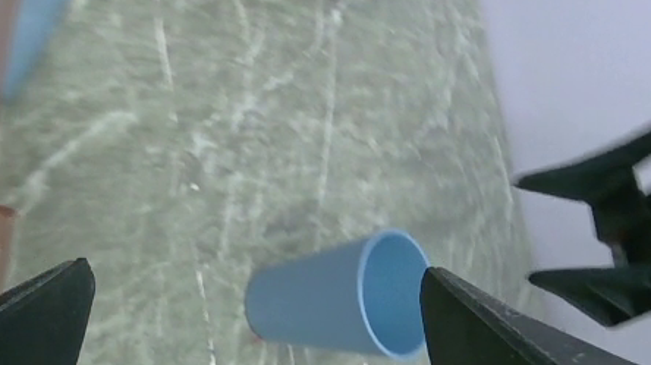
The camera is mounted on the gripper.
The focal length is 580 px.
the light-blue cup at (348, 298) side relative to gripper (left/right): Right.
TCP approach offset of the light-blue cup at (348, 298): 0.11 m.
